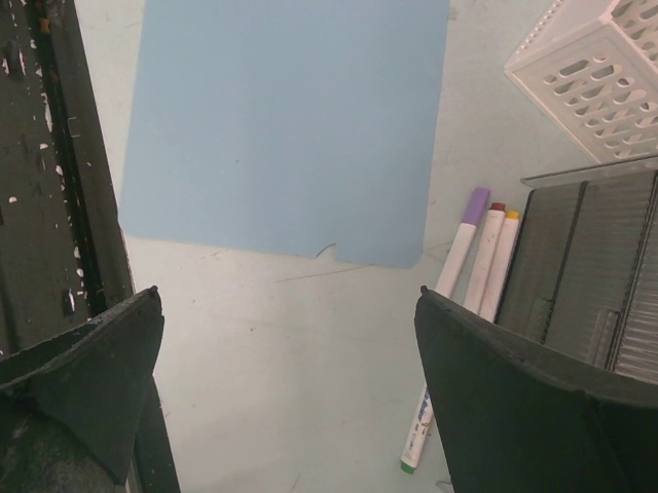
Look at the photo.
[request] From the camera, how far is point <601, 261>? In cm, please. Answer in JSON.
[reply] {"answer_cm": 28}
[request] Compute the depth of point <578, 163> in camera coordinates. In cm, please. Answer in JSON.
[reply] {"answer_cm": 38}
[request] Point <569, 411> — depth? In cm, please. Answer in JSON.
[reply] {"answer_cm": 7}
[request] Say whether point <363, 168> is located less than 16 cm from the camera that shot this. Answer in JSON.
[reply] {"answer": false}
